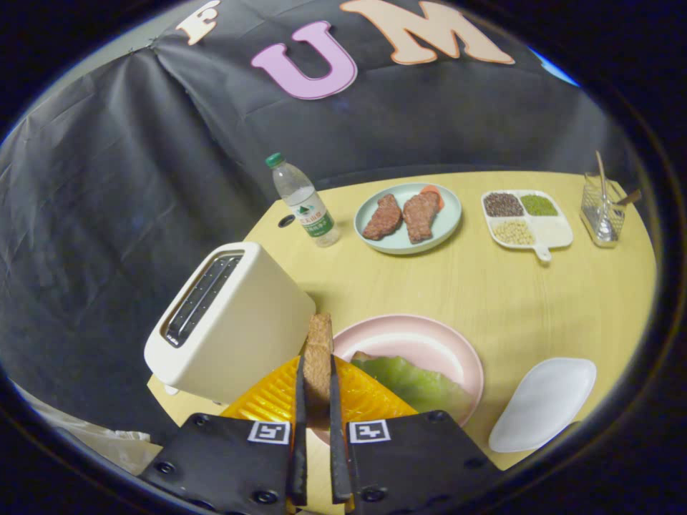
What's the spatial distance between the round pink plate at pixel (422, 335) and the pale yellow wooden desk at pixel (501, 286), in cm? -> 13.8
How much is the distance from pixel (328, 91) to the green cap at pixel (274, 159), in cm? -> 36.2
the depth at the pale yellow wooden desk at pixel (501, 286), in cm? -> 26.7
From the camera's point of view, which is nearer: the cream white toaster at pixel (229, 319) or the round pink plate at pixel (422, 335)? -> cream white toaster
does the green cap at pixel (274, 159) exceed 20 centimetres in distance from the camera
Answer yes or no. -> Yes
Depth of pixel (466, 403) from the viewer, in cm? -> 16.6
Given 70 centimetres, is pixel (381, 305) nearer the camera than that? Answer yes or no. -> Yes
